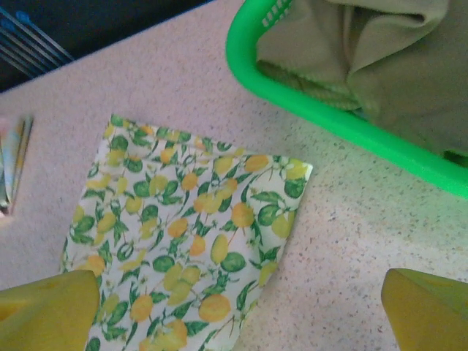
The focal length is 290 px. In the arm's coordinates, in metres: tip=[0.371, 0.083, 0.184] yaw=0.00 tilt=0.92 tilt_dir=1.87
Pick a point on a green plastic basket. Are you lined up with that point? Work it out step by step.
Green plastic basket: pixel (257, 14)
Where the gripper would land if lowered vertically: (313, 294)
Offset right in the image ≈ -0.008 m
Offset up in the image ≈ 0.221 m
Image right, in the arm's axes = (cos(yaw), sin(yaw)) = (cos(0.00), sin(0.00)) = (1.000, 0.000)
Image up, in the arm's axes = (-sin(yaw), cos(yaw)) = (0.000, 1.000)
Move = offset right × image right + offset up × image up = -0.008 × (1.000, 0.000) + 0.221 × (0.000, 1.000) = (-0.008, 0.221) m
Target = tip + move = (0.371, 0.083) + (-0.008, 0.221) = (0.363, 0.304) m
Distance to move = √((-0.008)² + 0.221²) = 0.221 m
Lined up (within 0.02 m)? 0.221 ≥ 0.02, so no
